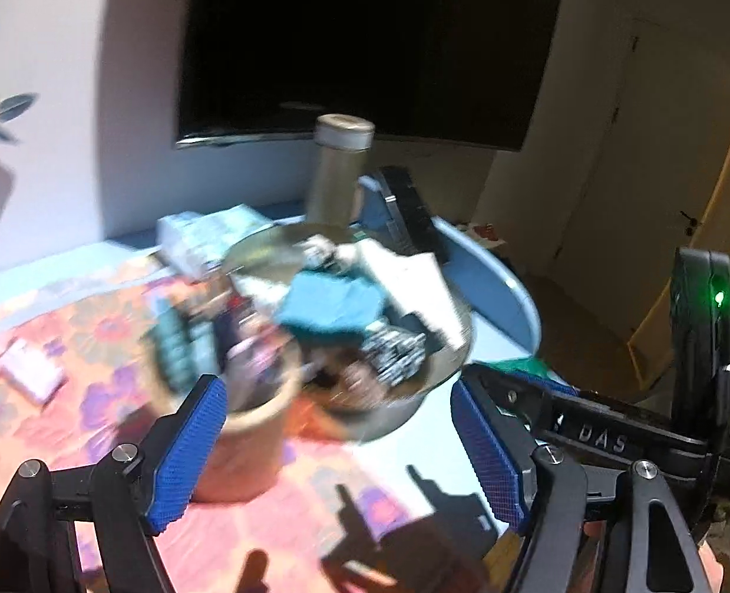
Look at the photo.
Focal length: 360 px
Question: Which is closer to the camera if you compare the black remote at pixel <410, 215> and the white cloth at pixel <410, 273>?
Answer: Closer: the white cloth

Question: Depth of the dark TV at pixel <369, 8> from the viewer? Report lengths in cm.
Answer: It's about 38.2 centimeters away.

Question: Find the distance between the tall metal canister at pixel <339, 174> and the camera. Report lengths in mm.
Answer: 440 millimeters from the camera.

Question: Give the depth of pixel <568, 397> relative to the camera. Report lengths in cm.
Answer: Close to 11.9 centimeters.

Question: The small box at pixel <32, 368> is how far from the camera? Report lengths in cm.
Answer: Roughly 22.1 centimeters from the viewpoint.

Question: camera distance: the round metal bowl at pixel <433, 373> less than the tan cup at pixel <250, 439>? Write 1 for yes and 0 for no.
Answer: 0

